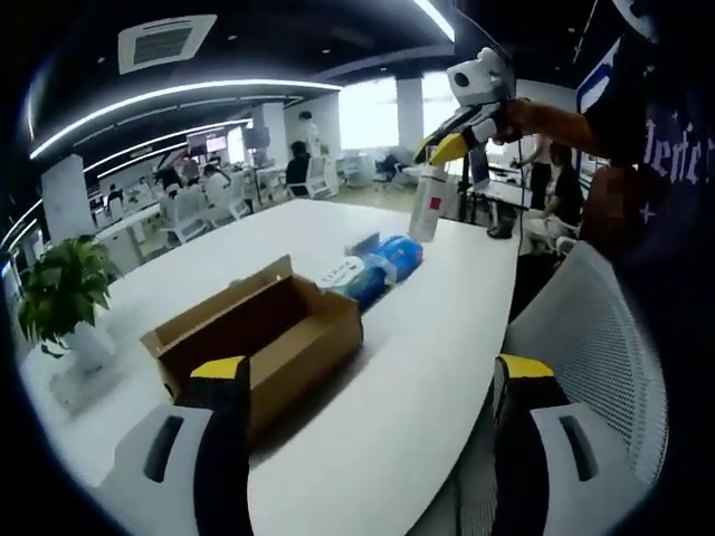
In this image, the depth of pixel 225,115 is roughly 4790 millimetres.
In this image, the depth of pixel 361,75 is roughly 4612 millimetres.
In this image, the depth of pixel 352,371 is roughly 326 millimetres.
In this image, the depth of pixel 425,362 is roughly 333 millimetres.
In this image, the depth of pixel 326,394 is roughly 289 millimetres.
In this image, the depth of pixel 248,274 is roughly 587 millimetres.
